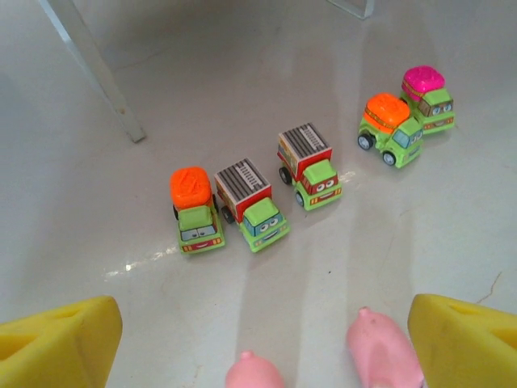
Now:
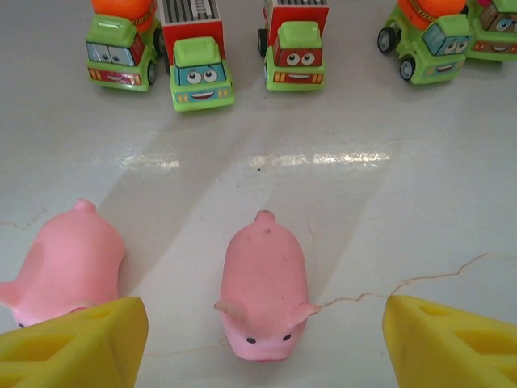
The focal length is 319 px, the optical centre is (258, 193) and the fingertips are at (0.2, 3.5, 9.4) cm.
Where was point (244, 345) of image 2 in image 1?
out of view
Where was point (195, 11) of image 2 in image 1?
[251, 185]
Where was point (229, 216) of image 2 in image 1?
[328, 315]
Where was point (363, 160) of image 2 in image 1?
[392, 236]
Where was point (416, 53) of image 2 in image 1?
[392, 149]
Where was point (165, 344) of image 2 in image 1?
out of view
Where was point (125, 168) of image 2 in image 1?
[239, 310]
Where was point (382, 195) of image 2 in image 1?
[417, 256]
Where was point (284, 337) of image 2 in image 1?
out of view
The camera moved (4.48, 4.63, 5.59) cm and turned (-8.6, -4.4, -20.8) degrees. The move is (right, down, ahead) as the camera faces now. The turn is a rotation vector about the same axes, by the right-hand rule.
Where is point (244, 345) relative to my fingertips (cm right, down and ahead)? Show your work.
Match in image 1: out of view, so can't triangulate
Estimated depth ≈ 10.0 cm
Right of the camera = (x - centre x) · depth / focal length = (244 - 258) · 10.0 / 319 = -0.4 cm
Down from the camera = (y - centre y) · depth / focal length = (345 - 193) · 10.0 / 319 = 4.8 cm
From the fingertips = (right, down, depth) - fingertips = (-0.4, 4.8, 10.0) - (0.2, 3.5, 9.4) = (-0.6, 1.3, 0.6) cm
Between the fingers? maybe
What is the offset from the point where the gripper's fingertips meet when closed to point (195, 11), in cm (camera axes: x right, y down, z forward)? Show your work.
Match in image 1: (251, 185)
Lens distortion: small
Without the rotation = (251, 185) rotated by (8.6, 4.4, 20.8) degrees = (287, 140)
Parallax in y = 140 - 11 = 129 px
Pixels from centre = 140 - 193 = -53 px
Depth = (focal length · move down - pixels from centre · move ahead) / parallax = (319 · 4.63 - (-53) · 5.59) / 129 = (1476.97 - (-296.27)) / 129 = 1773.24 / 129 = 13.7 cm
Right of the camera = (x - centre x) · depth / focal length = (195 - 258) · 13.7 / 319 = -2.7 cm
Down from the camera = (y - centre y) · depth / focal length = (11 - 193) · 13.7 / 319 = -7.8 cm
From the fingertips = (right, down, depth) - fingertips = (-2.7, -7.8, 13.7) - (0.2, 3.5, 9.4) = (-2.9, -11.3, 4.3) cm
Between the fingers? no
